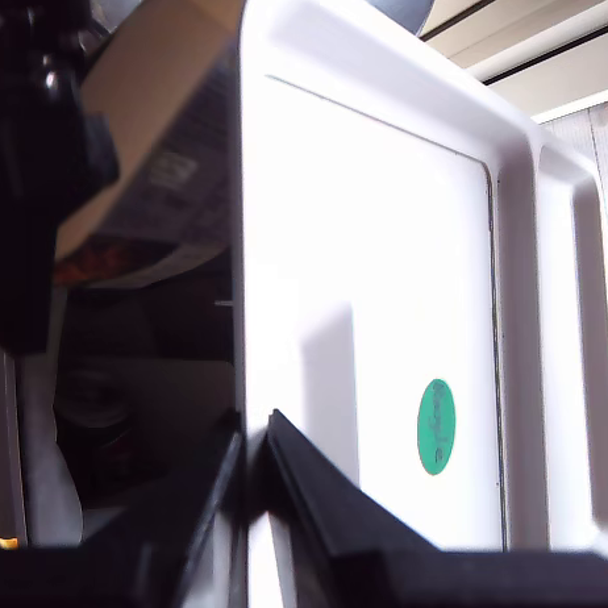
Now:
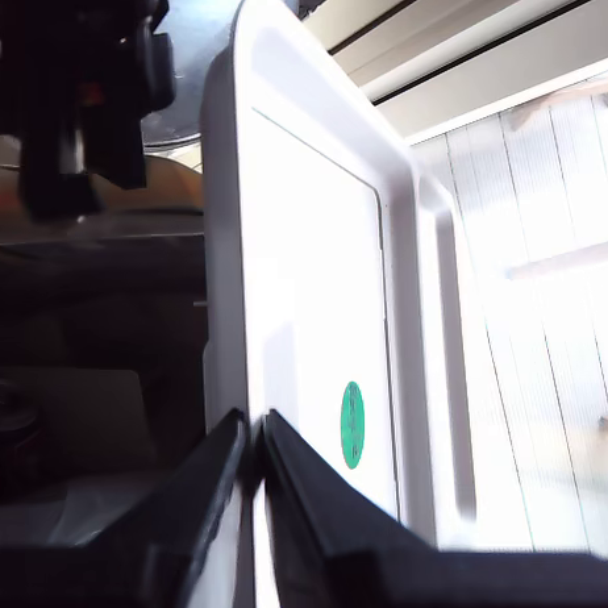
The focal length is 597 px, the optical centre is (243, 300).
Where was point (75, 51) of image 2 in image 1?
out of view
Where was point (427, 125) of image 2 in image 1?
[554, 105]
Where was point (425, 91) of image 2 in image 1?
[557, 65]
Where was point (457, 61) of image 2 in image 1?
[598, 31]
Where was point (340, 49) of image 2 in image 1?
[455, 23]
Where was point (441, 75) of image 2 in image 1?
[577, 48]
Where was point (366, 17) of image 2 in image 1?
out of view
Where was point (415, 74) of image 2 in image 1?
[546, 47]
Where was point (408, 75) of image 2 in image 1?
[538, 48]
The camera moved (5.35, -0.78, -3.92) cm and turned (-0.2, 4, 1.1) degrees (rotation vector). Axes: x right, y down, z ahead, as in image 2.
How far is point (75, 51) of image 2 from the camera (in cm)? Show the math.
Same point in image 1: out of view, so can't triangulate
Depth by eye: about 18.4 cm
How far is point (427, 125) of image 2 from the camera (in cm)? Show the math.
Same point in image 1: (554, 105)
Lens distortion: small
Corrected for the turn = (554, 105) rotated by (0.2, -4, -1.1) degrees = (499, 104)
Disparity in x = 499 - 427 = 72 px
Pixels from centre = 499 - 243 = 256 px
Depth = (focal length * move right - pixels from centre * move ahead) / disparity = (597 * 5.35 - 256 * (-3.92)) / 72 = (3193.95 - (-1003.52)) / 72 = 4197.47 / 72 = 58.3 cm
